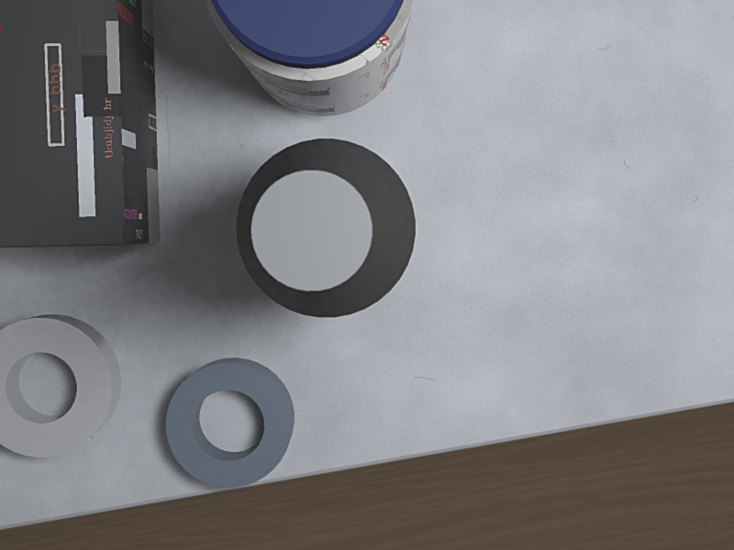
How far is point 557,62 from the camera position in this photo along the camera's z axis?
0.497 m

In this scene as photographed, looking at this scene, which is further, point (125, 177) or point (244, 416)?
point (244, 416)

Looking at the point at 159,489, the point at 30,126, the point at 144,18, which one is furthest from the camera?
the point at 159,489

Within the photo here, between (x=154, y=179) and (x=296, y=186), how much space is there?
23.5cm

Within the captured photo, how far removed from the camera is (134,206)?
44.7 centimetres

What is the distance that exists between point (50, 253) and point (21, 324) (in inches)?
1.47

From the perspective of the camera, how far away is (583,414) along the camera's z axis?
1.657 feet

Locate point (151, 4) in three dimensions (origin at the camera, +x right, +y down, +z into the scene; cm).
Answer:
(-9.7, -12.3, 49.3)

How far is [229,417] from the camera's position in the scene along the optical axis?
1.658 feet

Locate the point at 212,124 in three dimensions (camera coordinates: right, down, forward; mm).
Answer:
(-71, -69, 499)

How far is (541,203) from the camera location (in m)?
0.500

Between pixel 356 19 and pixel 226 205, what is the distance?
172 mm

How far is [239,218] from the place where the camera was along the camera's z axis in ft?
1.180

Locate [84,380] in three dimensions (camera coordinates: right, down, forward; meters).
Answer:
(-0.126, 0.047, 0.485)

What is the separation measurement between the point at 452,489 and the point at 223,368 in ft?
2.879

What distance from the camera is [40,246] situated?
1.405ft

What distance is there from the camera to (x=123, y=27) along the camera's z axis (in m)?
0.433

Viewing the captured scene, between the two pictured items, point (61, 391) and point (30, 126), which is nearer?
point (30, 126)

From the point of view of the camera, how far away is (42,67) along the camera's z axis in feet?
1.392

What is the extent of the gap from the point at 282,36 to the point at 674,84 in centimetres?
22.5

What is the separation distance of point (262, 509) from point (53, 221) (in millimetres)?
943

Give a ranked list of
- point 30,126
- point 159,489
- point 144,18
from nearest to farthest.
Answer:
1. point 30,126
2. point 144,18
3. point 159,489
